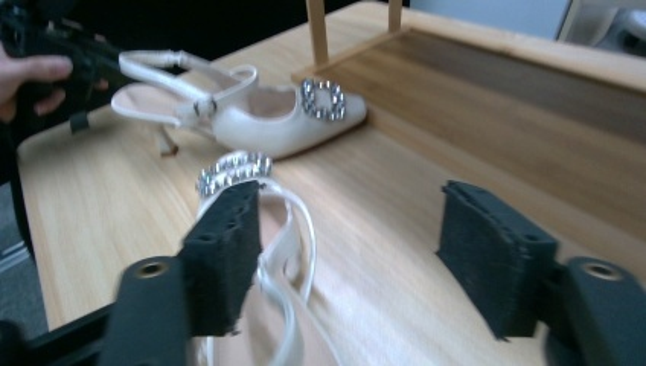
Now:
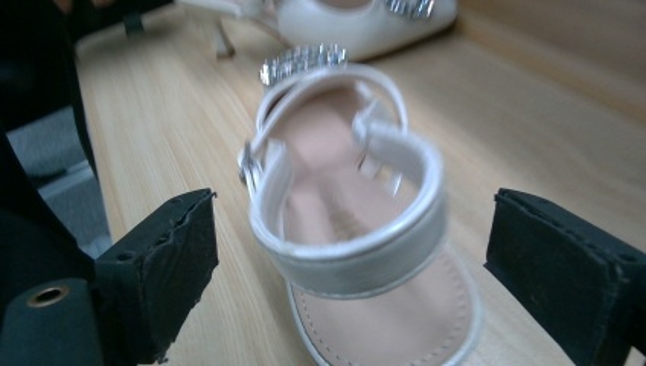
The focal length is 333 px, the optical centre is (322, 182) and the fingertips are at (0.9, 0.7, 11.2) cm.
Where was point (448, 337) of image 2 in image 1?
out of view
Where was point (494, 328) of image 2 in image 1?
out of view
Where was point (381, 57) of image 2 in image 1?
[307, 150]
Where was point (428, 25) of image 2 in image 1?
[344, 123]
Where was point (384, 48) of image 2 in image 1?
[308, 144]
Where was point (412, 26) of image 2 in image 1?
[329, 125]
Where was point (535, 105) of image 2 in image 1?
[432, 190]
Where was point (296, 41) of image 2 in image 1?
[231, 144]
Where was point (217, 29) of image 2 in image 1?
[159, 132]
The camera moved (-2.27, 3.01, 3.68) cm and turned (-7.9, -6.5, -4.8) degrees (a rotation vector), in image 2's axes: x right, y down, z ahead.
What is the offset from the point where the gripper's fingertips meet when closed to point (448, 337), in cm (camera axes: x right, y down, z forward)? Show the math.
Same point in image 1: out of view, so can't triangulate
Depth by eye ≈ 14.0 cm
Right of the camera = (x - centre x) · depth / focal length = (448 - 322) · 14.0 / 333 = 5.3 cm
Down from the camera = (y - centre y) · depth / focal length = (337 - 182) · 14.0 / 333 = 6.5 cm
From the fingertips = (right, down, depth) - fingertips = (5.3, 6.5, 14.0) - (0.9, 0.7, 11.2) = (4.4, 5.8, 2.8) cm
Between the fingers? no
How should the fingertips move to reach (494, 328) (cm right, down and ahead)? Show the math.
Same point in image 1: out of view, so can't triangulate
Depth by eye ≈ 14.0 cm
Right of the camera = (x - centre x) · depth / focal length = (494 - 322) · 14.0 / 333 = 7.2 cm
Down from the camera = (y - centre y) · depth / focal length = (328 - 182) · 14.0 / 333 = 6.1 cm
From the fingertips = (right, down, depth) - fingertips = (7.2, 6.1, 14.0) - (0.9, 0.7, 11.2) = (6.3, 5.4, 2.8) cm
Between the fingers? no
